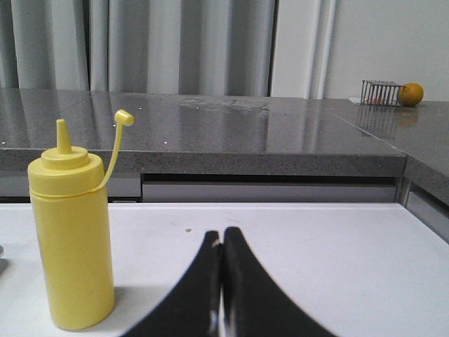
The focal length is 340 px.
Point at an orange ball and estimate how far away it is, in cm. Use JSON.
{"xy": [412, 95], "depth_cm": 104.1}
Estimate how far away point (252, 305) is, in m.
0.07
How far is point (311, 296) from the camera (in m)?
0.39
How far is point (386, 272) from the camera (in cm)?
43.9
